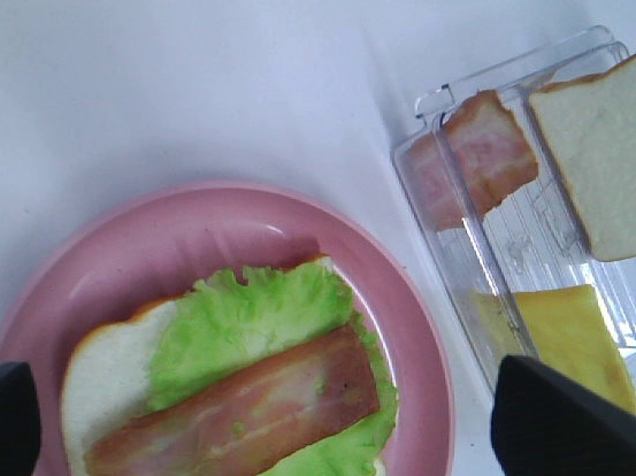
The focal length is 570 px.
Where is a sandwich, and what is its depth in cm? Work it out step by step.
Position in the image: (182, 462)
Edge pixels: (72, 473), (383, 356)
Apparent span = √((383 − 72)² + (473 − 356)²) = 332 px
Actual span ≈ 14.2 cm
Depth = focal length × actual span ÷ apparent span = 570 × 14.2 ÷ 332 = 24.4 cm
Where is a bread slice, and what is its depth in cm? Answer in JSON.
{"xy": [585, 115], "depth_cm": 31.1}
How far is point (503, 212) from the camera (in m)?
0.328
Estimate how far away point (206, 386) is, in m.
0.234
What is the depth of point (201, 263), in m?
0.265
